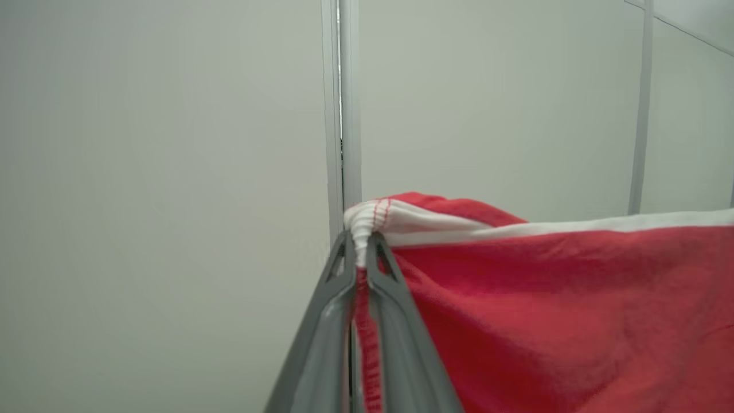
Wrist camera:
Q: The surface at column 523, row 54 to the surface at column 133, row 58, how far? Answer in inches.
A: 31.2 in
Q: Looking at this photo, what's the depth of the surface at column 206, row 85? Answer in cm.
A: 46.5 cm
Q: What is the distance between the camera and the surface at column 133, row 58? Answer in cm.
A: 42.0 cm
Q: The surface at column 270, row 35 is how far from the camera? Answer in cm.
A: 49.3 cm
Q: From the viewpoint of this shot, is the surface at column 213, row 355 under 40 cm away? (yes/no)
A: no
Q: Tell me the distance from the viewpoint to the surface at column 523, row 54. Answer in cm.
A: 66.0 cm
